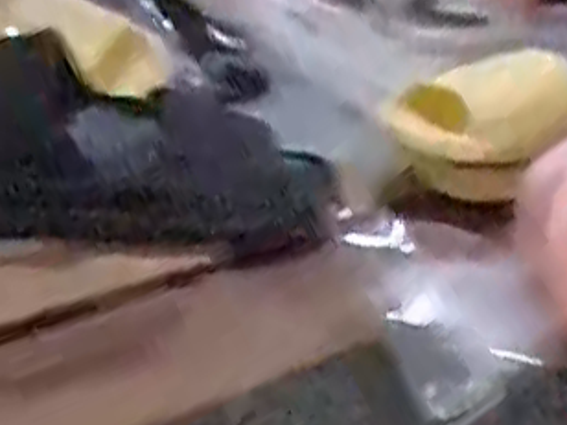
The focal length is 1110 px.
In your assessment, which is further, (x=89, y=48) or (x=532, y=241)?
(x=89, y=48)

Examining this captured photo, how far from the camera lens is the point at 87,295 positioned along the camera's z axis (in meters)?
0.657

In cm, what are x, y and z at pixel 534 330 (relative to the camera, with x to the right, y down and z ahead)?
(14.8, 7.0, 65.9)

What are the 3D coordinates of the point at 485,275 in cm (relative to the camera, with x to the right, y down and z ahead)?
(11.9, 3.7, 66.0)

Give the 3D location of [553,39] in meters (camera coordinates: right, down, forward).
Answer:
(0.265, -0.170, 1.106)

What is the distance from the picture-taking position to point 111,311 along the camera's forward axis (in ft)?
2.160

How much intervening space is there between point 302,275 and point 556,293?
152 mm

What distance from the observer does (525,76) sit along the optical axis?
779mm

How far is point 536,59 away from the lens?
0.779 m

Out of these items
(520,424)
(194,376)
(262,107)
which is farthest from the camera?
(262,107)

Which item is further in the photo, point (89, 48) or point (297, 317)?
point (89, 48)

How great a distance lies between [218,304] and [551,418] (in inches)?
8.25

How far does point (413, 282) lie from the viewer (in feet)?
2.150

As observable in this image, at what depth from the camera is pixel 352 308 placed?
0.664 metres

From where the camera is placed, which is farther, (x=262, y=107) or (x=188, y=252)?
(x=262, y=107)

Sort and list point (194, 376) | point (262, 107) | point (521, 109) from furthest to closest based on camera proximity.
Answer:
point (262, 107), point (521, 109), point (194, 376)

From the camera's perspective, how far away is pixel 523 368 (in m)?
0.616

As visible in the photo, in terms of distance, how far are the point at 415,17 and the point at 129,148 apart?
38.6cm

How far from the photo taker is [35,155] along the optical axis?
2.361ft

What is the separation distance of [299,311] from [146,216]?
0.534ft

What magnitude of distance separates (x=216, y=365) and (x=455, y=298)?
146 millimetres

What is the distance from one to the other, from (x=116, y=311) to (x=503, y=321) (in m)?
0.229

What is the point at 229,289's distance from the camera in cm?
68.6
